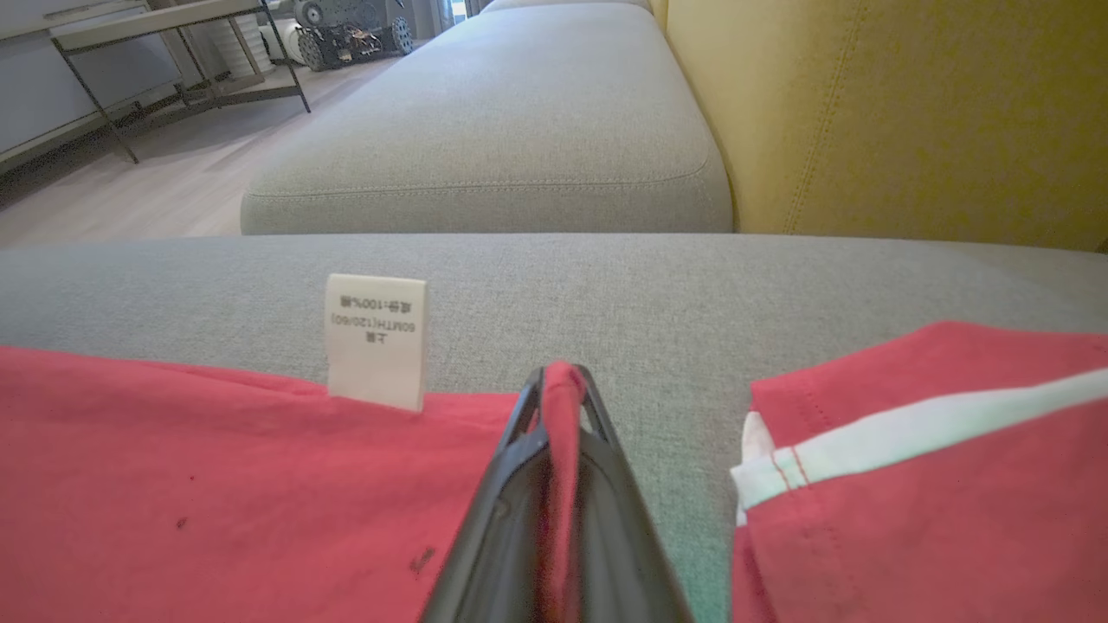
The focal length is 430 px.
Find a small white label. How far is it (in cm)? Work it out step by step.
Position in the image: (376, 342)
Endpoints: (371, 402), (377, 277)
Span in the image = √((377 - 371)² + (402 - 277)²) = 125 px
Real span ≈ 3.2 cm
Depth = focal length × real span / span in the image = 430 × 3.2 / 125 = 11.0 cm
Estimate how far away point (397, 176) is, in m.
0.437
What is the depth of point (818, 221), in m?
0.366
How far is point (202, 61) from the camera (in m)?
2.311
